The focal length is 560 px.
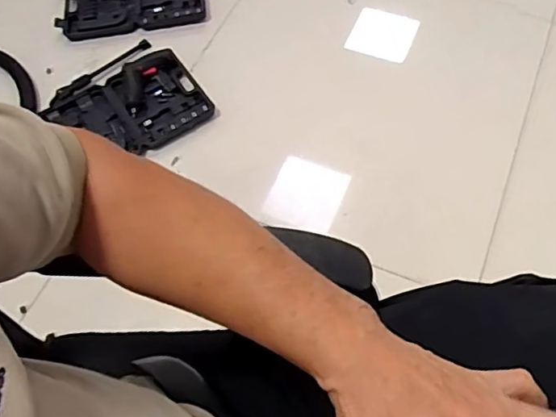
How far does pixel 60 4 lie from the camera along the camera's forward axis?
1.49 meters

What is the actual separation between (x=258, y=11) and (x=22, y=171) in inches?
50.43

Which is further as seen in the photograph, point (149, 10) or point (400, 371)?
point (149, 10)

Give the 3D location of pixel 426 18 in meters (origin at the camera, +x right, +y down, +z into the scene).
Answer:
(0.392, -0.502, 1.436)

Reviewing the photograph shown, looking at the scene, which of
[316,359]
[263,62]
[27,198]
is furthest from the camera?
[263,62]

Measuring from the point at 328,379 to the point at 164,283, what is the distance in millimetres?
120

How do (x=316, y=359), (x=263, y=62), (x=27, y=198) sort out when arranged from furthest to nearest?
(x=263, y=62) > (x=316, y=359) > (x=27, y=198)

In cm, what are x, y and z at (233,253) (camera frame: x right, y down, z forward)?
(-2.7, 2.7, 34.8)

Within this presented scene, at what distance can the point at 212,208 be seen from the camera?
373 mm

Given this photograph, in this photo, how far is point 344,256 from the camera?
0.47 metres

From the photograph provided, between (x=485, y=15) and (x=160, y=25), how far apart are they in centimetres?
84.2

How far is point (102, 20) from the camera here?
4.781 ft

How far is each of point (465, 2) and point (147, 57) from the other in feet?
2.71

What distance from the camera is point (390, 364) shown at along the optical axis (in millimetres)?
327

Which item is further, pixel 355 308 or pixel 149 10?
pixel 149 10

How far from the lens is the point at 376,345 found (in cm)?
33.6

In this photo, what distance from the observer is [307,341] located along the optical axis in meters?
0.34

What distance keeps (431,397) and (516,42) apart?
1267mm

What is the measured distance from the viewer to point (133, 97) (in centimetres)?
134.7

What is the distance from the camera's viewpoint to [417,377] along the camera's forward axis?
0.32 metres

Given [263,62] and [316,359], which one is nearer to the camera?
[316,359]

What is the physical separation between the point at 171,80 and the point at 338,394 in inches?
45.00

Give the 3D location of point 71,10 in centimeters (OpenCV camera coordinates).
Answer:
(-55.0, -52.7, 147.9)
